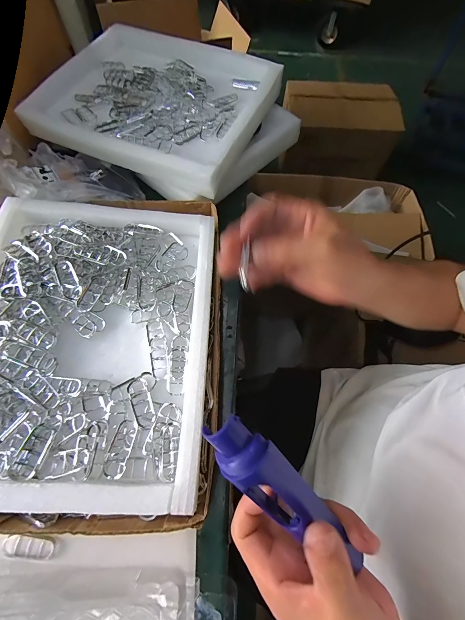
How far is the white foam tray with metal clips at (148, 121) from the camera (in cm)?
48.7
